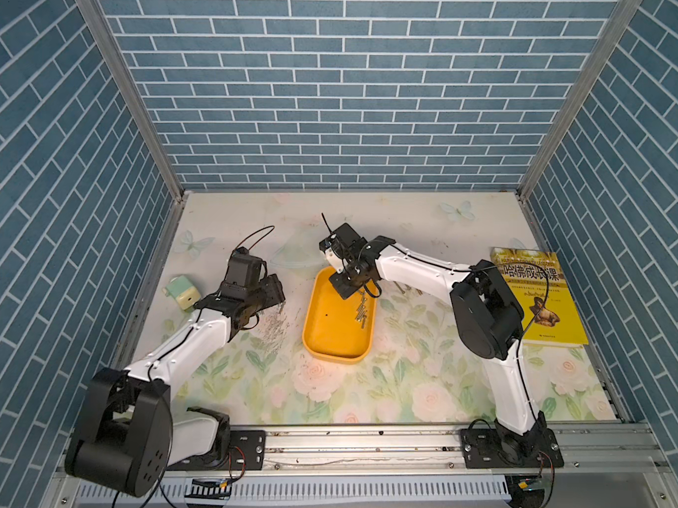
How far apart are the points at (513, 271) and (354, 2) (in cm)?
79.0
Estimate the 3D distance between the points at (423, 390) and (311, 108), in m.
0.78
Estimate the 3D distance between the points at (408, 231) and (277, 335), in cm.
49.3
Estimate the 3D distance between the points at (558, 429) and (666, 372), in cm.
24.2
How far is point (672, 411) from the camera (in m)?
0.73
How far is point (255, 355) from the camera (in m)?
0.88
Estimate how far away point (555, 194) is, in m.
1.12
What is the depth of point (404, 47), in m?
0.90
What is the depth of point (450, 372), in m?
0.86
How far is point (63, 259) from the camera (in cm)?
74.5
